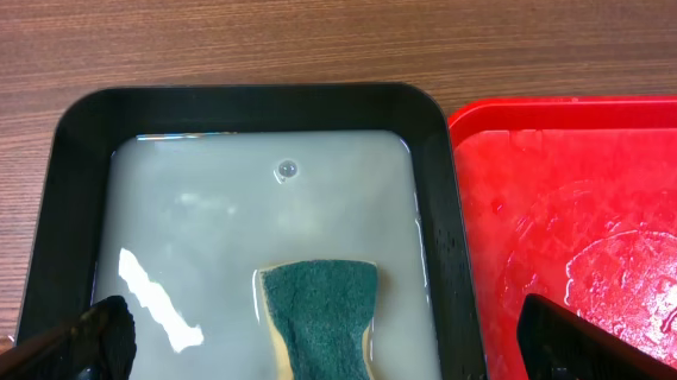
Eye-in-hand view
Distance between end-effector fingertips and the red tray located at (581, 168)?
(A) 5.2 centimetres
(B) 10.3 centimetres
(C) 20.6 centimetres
C

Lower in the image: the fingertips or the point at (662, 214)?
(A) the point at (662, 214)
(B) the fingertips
B

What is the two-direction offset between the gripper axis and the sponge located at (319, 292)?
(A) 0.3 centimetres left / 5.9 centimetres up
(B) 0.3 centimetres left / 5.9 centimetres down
B

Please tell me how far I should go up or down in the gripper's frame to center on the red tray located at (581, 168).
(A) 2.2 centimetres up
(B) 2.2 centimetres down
B

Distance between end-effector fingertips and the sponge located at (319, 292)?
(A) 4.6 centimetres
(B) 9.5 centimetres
B

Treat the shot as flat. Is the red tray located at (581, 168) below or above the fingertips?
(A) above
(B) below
A

